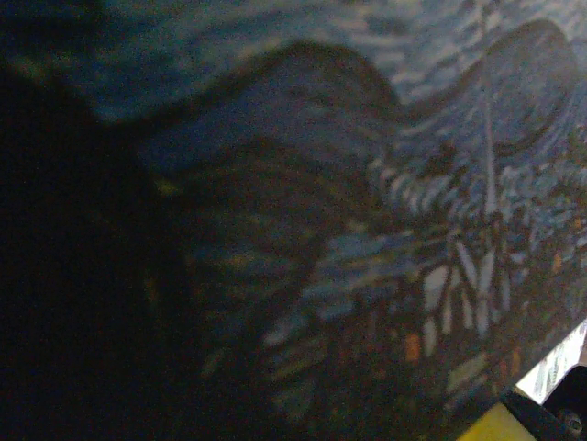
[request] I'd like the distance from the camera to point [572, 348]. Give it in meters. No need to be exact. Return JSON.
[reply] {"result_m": 0.43}
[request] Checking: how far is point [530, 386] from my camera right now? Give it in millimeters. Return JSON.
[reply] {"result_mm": 356}
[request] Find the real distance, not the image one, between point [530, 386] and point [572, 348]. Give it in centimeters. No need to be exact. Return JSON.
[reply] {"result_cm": 13}
